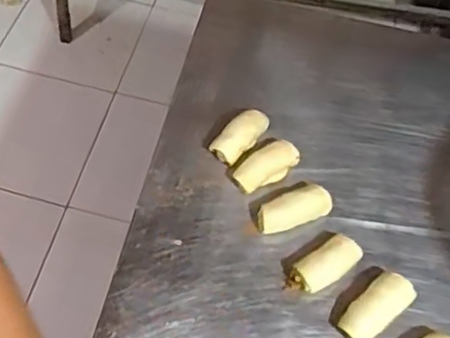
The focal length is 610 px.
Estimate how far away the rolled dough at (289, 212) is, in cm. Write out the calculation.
Edge pixels: (256, 222), (330, 195)
True size ≈ 8.8 cm
Size in pixels = √((330 - 256)² + (222 - 195)²) = 79 px
Depth = focal length · true size / size in pixels = 610 · 8.8 / 79 = 67.9 cm
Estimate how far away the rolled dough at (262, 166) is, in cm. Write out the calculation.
Edge pixels: (236, 184), (296, 148)
True size ≈ 8.2 cm
Size in pixels = √((296 - 236)² + (184 - 148)²) = 70 px
Depth = focal length · true size / size in pixels = 610 · 8.2 / 70 = 71.5 cm
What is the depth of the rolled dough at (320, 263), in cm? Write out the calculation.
Edge pixels: (292, 288), (355, 242)
True size ≈ 8.1 cm
Size in pixels = √((355 - 292)² + (288 - 242)²) = 78 px
Depth = focal length · true size / size in pixels = 610 · 8.1 / 78 = 63.3 cm
